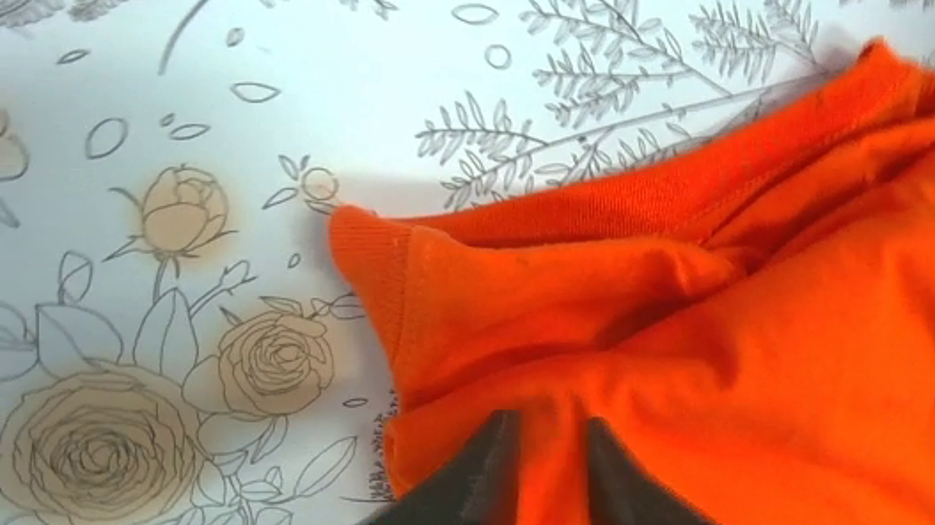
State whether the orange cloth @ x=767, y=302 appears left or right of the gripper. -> right
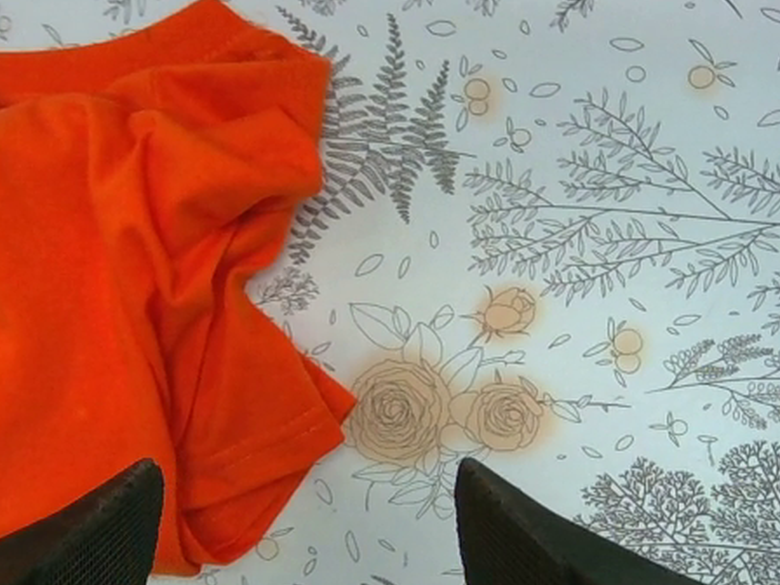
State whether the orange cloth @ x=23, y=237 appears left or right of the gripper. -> left
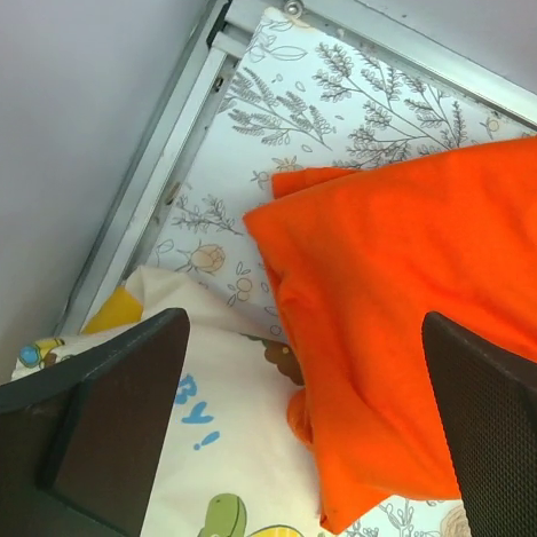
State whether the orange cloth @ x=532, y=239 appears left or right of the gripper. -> right
